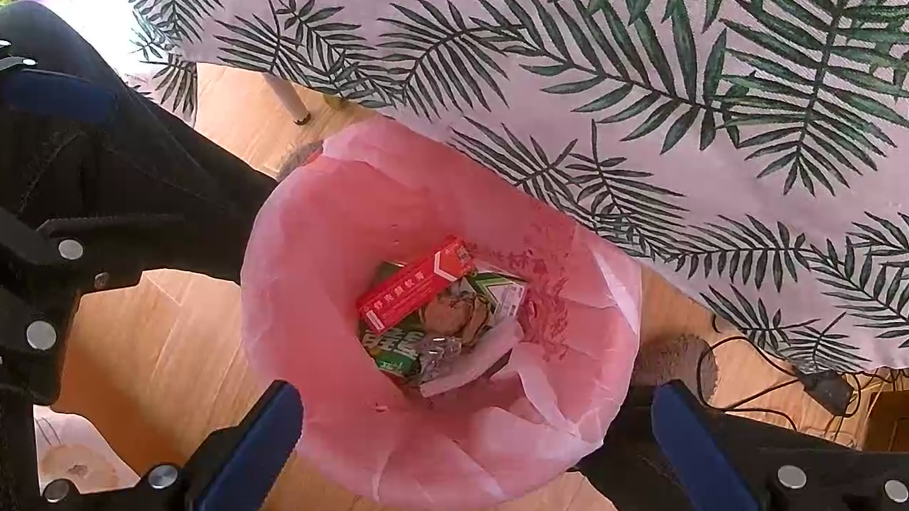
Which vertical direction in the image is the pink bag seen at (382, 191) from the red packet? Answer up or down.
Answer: up
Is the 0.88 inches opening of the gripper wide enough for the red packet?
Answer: no
